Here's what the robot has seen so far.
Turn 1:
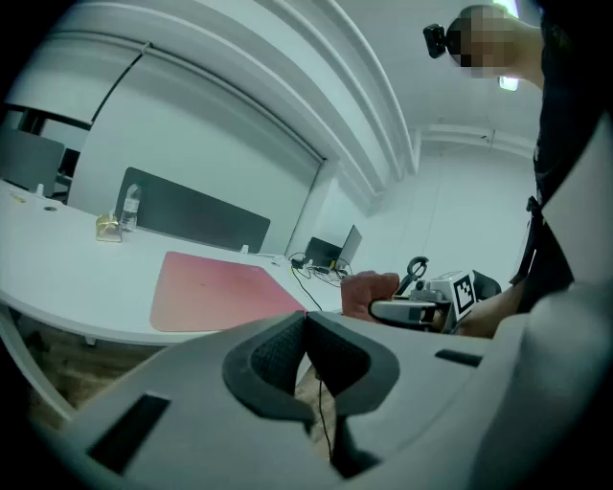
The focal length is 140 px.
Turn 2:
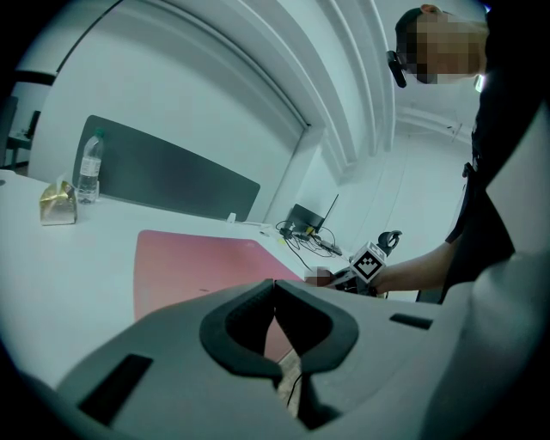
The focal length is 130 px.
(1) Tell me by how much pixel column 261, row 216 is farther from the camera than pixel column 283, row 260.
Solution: Pixel column 261, row 216 sits 27.4 inches further back.
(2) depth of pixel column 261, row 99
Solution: It's about 29.2 inches away.
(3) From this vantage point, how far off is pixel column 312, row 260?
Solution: Its depth is about 27.1 inches.
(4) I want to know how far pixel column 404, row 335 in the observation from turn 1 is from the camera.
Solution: Looks like 2.5 inches.
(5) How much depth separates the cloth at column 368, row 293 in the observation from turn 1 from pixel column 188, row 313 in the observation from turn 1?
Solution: It's 1.7 inches deeper.
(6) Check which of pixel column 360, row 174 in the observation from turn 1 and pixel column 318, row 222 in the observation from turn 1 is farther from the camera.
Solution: The more distant is pixel column 360, row 174 in the observation from turn 1.
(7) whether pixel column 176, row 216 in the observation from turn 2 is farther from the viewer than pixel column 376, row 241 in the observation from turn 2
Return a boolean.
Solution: false
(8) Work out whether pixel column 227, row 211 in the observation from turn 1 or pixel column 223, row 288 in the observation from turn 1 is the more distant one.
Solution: My answer is pixel column 227, row 211 in the observation from turn 1.
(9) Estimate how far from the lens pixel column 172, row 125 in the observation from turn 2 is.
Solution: It's 18.5 inches away.
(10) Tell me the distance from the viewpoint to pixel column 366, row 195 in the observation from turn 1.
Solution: 74.1 inches or so.
